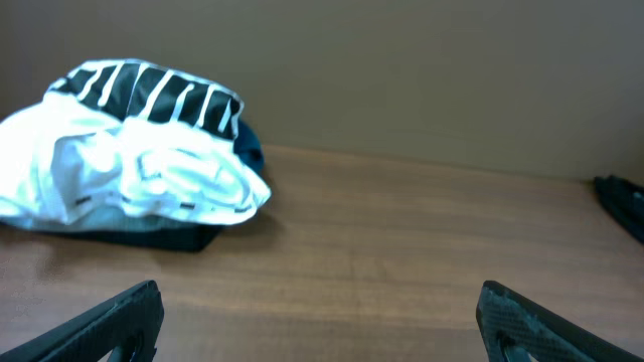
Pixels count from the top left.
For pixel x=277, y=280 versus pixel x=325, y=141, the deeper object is pixel x=325, y=141.
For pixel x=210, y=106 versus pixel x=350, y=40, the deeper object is pixel x=350, y=40.
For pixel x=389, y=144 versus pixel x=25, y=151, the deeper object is pixel x=389, y=144.
